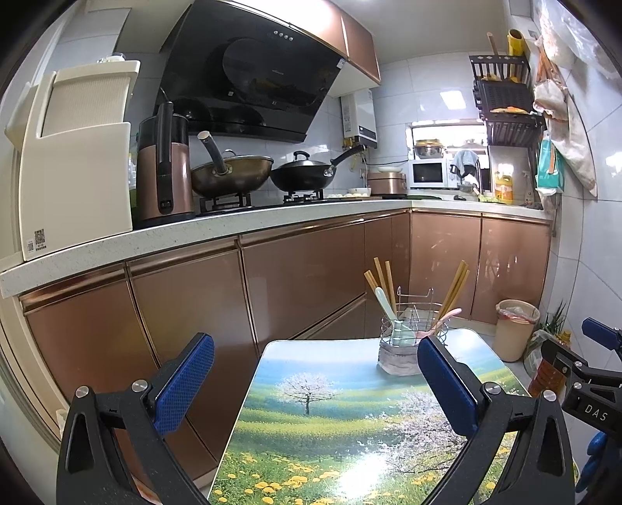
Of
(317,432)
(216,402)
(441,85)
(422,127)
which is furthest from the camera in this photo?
(422,127)

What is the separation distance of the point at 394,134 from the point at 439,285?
52.50 inches

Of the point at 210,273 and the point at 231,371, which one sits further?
the point at 231,371

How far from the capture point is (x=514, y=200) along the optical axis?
1.247 metres

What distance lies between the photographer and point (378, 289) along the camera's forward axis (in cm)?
42.0

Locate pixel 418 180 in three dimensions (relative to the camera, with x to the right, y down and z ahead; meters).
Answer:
(0.841, -0.687, 1.759)

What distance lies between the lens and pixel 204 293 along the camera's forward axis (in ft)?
1.559

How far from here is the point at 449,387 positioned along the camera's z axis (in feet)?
0.242

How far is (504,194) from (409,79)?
1.249m

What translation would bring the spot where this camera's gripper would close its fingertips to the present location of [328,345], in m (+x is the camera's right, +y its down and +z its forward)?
(0.034, 0.175, 0.470)

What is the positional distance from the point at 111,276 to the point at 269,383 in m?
0.388

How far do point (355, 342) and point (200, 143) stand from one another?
1.029 meters

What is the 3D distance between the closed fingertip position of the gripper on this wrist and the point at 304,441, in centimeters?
32.0

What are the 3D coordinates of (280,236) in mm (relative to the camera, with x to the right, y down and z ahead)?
(-92, -73, 618)

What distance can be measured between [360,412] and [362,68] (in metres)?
1.651

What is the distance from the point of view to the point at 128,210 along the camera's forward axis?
13.12 inches

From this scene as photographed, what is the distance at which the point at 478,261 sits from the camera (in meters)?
1.156

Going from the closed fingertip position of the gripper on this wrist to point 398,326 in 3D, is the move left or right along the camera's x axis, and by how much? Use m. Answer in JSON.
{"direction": "right", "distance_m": 0.162}

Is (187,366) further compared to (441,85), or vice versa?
(441,85)

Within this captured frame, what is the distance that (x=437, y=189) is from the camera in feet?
5.487

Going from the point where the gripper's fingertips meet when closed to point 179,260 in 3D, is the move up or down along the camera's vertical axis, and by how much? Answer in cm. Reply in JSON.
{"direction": "up", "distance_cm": 4.3}

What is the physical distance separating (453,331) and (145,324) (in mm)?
766

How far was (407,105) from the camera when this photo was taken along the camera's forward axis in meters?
1.619

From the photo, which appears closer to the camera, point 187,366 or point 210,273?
point 187,366

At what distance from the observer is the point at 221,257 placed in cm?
49.8

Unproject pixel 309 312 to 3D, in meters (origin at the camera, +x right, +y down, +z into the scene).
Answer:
(-0.020, 0.152, 0.750)

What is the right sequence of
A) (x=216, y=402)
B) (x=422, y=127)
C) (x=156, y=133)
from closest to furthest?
(x=156, y=133), (x=216, y=402), (x=422, y=127)
